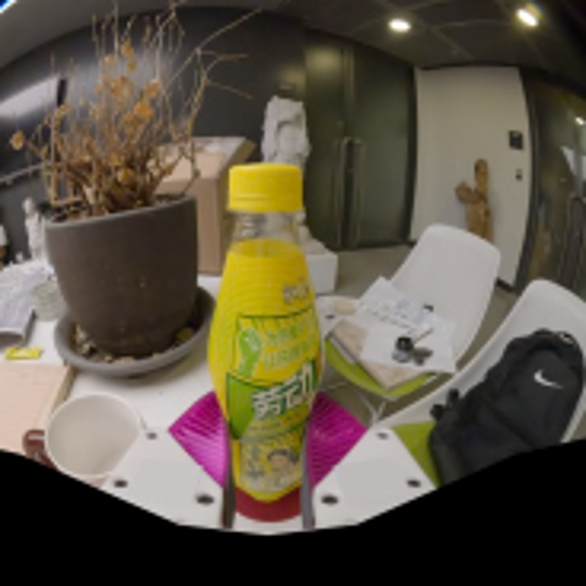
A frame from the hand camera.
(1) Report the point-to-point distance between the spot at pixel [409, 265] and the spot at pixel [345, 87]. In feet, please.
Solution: 8.3 ft
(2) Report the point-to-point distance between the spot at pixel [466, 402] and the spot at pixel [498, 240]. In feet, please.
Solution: 9.4 ft
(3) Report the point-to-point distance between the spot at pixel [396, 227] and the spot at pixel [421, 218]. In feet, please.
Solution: 1.4 ft
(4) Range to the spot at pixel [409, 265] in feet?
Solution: 3.6 ft
